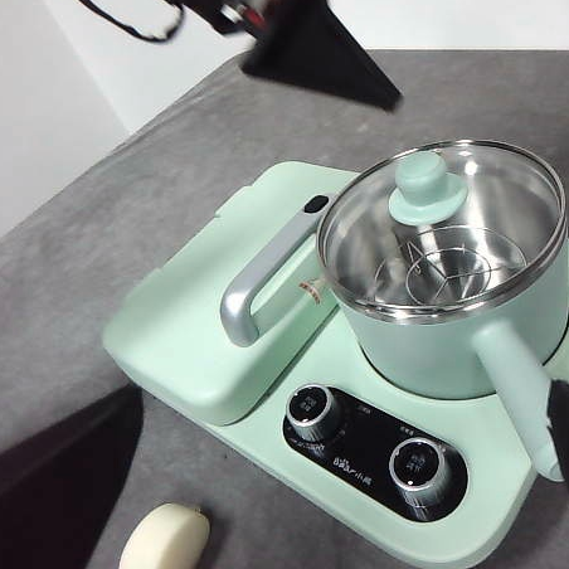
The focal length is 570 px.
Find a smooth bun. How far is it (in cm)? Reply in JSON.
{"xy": [165, 538], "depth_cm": 37.6}
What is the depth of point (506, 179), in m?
0.372
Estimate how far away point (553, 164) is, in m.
0.579
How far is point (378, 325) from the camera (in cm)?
33.6
